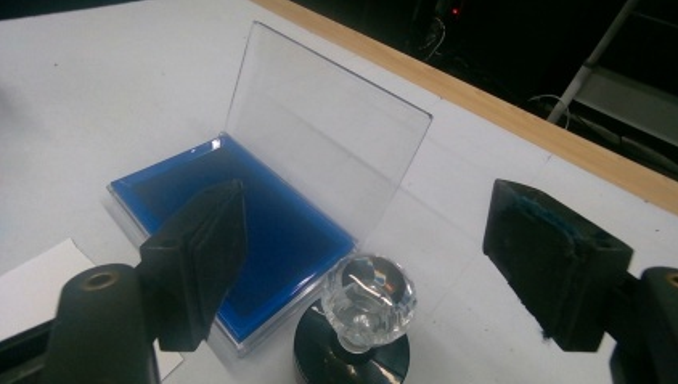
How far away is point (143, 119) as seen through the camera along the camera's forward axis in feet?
0.93

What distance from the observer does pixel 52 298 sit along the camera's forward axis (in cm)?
17.5

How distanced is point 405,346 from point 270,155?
0.525 feet

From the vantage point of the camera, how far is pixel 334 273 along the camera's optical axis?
125 millimetres

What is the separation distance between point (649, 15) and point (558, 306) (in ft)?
5.05

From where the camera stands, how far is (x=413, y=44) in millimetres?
1662

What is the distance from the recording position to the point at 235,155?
0.25 metres

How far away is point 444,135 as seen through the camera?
32.2 centimetres

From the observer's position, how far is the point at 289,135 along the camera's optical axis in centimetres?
23.9

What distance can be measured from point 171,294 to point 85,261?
167mm

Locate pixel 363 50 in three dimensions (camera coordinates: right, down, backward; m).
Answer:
(0.034, -0.192, -0.472)

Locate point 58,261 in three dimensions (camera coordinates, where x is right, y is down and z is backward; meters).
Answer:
(-0.154, 0.038, -0.190)

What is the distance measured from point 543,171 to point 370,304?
25.4cm

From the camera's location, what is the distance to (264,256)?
0.19 meters

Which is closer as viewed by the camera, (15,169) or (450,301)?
(450,301)

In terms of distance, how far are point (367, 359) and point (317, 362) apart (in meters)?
0.02

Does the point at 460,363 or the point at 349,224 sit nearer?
the point at 460,363

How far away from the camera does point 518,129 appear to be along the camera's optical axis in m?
0.38

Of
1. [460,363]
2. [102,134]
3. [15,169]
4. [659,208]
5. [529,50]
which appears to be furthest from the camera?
[529,50]

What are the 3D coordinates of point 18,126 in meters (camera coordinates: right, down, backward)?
(-0.242, -0.050, -0.261)

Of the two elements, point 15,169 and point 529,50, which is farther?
point 529,50

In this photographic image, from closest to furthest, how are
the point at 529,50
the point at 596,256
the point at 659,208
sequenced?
the point at 596,256
the point at 659,208
the point at 529,50

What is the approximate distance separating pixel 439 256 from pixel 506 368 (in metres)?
0.07
